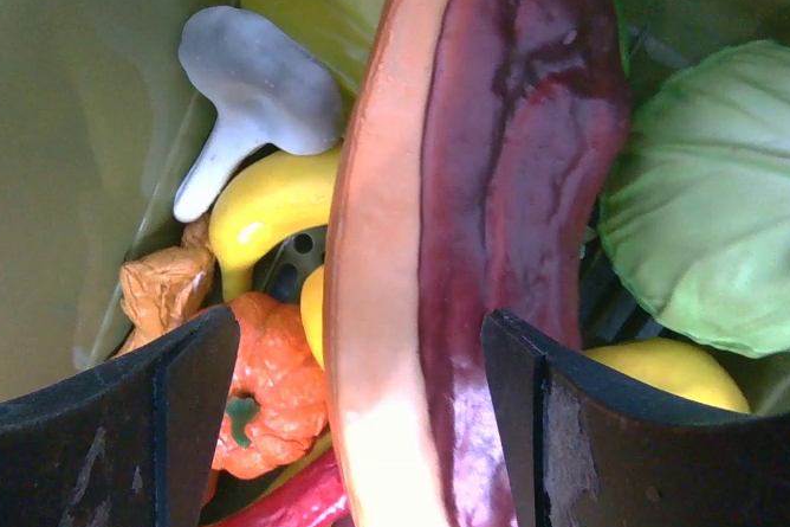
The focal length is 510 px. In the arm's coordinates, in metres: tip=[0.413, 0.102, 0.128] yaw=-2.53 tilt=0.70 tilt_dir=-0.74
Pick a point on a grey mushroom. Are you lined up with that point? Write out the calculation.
Grey mushroom: at (253, 88)
Going straight down, the gripper lands at: (358, 322)
Gap right in the picture ~ -0.041 m
Gap up in the picture ~ 0.070 m
Picture right, in the arm's axes = (cos(yaw), sin(yaw)) = (cos(-2.53), sin(-2.53)) = (-0.819, -0.574)
Picture up, in the arm's axes = (-sin(yaw), cos(yaw)) = (0.574, -0.819)
Move = gap right * picture right + gap up * picture up = -0.041 * (-0.819, -0.574) + 0.070 * (0.574, -0.819) = (0.074, -0.034) m
Goal = tip + move = (0.413, 0.102) + (0.074, -0.034) = (0.487, 0.068) m
Distance to move = sqrt(0.074**2 + (-0.034)**2) = 0.081 m
Lined up (within 0.02 m)? 0.081 >= 0.02, so no
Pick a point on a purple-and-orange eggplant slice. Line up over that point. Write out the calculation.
Purple-and-orange eggplant slice: at (483, 190)
Going straight down, the gripper lands at: (358, 322)
Gap right in the picture ~ 0.034 m
Gap up in the picture ~ 0.037 m
Picture right, in the arm's axes = (cos(yaw), sin(yaw)) = (cos(-2.53), sin(-2.53)) = (-0.819, -0.574)
Picture up, in the arm's axes = (-sin(yaw), cos(yaw)) = (0.574, -0.819)
Move = gap right * picture right + gap up * picture up = 0.034 * (-0.819, -0.574) + 0.037 * (0.574, -0.819) = (-0.007, -0.050) m
Goal = tip + move = (0.413, 0.102) + (-0.007, -0.050) = (0.406, 0.052) m
Distance to move = sqrt((-0.007)**2 + (-0.050)**2) = 0.050 m
Lined up before moving (within 0.02 m)? 0.050 >= 0.02, so no
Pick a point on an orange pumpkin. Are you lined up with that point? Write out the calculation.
Orange pumpkin: at (270, 380)
Going straight down, the gripper lands at: (358, 322)
Gap right in the picture ~ -0.048 m
Gap up in the picture ~ -0.040 m
Picture right, in the arm's axes = (cos(yaw), sin(yaw)) = (cos(-2.53), sin(-2.53)) = (-0.819, -0.574)
Picture up, in the arm's axes = (-sin(yaw), cos(yaw)) = (0.574, -0.819)
Move = gap right * picture right + gap up * picture up = -0.048 * (-0.819, -0.574) + (-0.040) * (0.574, -0.819) = (0.016, 0.060) m
Goal = tip + move = (0.413, 0.102) + (0.016, 0.060) = (0.429, 0.162) m
Distance to move = sqrt(0.016**2 + 0.060**2) = 0.062 m
Lined up (within 0.02 m)? 0.062 >= 0.02, so no
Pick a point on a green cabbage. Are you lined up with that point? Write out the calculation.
Green cabbage: at (743, 213)
Going straight down, the gripper lands at: (358, 322)
Gap right in the picture ~ 0.104 m
Gap up in the picture ~ 0.032 m
Picture right, in the arm's axes = (cos(yaw), sin(yaw)) = (cos(-2.53), sin(-2.53)) = (-0.819, -0.574)
Picture up, in the arm's axes = (-sin(yaw), cos(yaw)) = (0.574, -0.819)
Move = gap right * picture right + gap up * picture up = 0.104 * (-0.819, -0.574) + 0.032 * (0.574, -0.819) = (-0.067, -0.086) m
Goal = tip + move = (0.413, 0.102) + (-0.067, -0.086) = (0.346, 0.016) m
Distance to move = sqrt((-0.067)**2 + (-0.086)**2) = 0.109 m
Lined up (within 0.02 m)? 0.109 >= 0.02, so no
